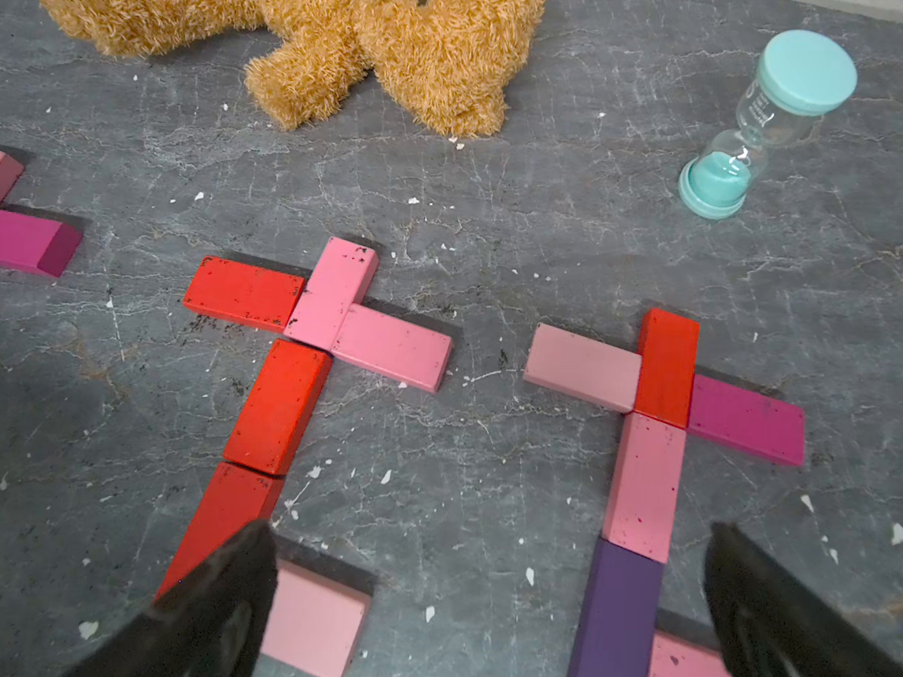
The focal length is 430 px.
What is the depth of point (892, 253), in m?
0.29
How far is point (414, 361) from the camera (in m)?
0.23
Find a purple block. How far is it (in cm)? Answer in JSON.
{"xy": [612, 653], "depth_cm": 19.2}
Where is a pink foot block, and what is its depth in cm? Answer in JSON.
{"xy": [581, 367], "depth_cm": 23.7}
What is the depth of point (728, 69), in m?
0.34
